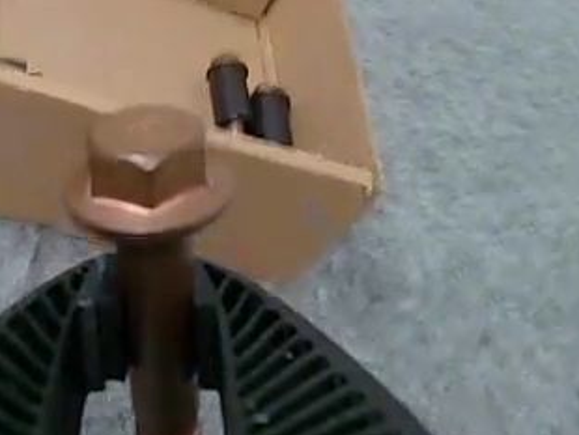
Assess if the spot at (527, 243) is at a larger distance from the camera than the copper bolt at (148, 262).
Yes.
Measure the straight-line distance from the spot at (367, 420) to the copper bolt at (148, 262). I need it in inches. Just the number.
1.4
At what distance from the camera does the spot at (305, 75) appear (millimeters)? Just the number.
392
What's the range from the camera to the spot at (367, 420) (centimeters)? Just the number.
9.6
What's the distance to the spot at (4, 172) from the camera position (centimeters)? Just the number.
27.9
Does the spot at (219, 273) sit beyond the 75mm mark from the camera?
Yes.
